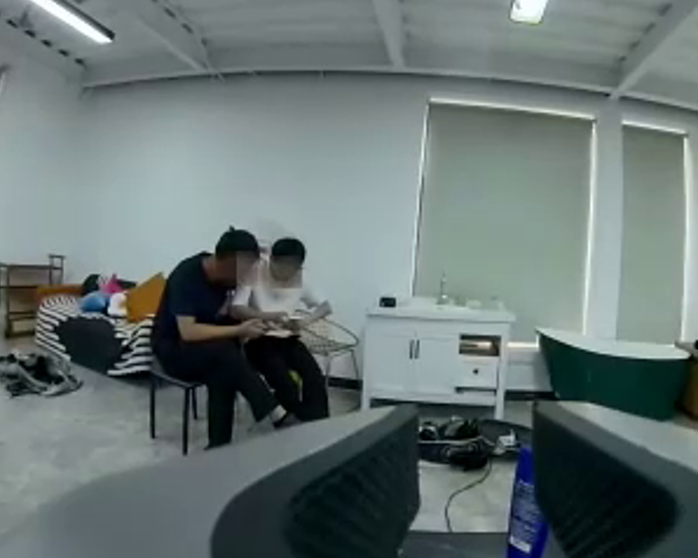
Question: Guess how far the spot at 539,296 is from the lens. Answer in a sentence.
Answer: I'd say 2.86 m.

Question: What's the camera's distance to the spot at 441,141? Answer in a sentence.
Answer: I'd say 3.00 m.

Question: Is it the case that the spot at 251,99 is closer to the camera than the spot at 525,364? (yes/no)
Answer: No

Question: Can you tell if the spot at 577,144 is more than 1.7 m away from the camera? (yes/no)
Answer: Yes

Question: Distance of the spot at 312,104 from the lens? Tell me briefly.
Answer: Maybe 3.25 m.

